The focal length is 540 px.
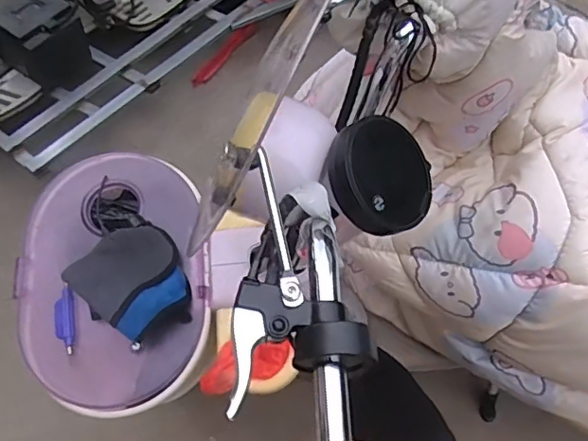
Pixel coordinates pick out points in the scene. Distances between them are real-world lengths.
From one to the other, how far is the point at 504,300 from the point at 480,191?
0.152 metres

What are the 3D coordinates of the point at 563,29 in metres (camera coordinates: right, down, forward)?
(0.431, -0.305, 0.872)

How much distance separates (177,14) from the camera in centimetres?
184.9

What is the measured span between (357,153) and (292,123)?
3.15 inches

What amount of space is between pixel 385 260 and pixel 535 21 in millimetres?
474

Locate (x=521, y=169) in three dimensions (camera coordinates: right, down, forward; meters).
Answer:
(0.306, -0.068, 0.734)

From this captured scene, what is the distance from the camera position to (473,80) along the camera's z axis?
25.28 inches

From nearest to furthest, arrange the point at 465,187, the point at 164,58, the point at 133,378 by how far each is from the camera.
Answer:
the point at 133,378, the point at 465,187, the point at 164,58

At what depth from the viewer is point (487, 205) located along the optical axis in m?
0.734

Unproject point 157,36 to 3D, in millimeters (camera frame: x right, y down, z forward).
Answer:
(-453, -612, 1766)

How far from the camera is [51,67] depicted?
1614 millimetres

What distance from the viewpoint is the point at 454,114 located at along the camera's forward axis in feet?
2.310

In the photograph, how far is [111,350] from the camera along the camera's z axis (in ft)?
2.288

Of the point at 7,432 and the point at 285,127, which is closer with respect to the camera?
the point at 285,127

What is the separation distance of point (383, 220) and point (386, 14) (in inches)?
8.51

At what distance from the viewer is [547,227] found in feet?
2.275

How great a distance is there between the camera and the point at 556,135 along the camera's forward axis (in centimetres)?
74.4

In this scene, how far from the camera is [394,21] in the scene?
1.792 feet

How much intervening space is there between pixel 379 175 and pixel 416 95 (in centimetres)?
24.0

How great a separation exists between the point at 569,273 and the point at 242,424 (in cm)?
89.7

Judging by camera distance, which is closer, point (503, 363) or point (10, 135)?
point (503, 363)

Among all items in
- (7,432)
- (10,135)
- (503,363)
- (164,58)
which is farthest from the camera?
(164,58)

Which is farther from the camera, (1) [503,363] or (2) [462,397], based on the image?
(2) [462,397]
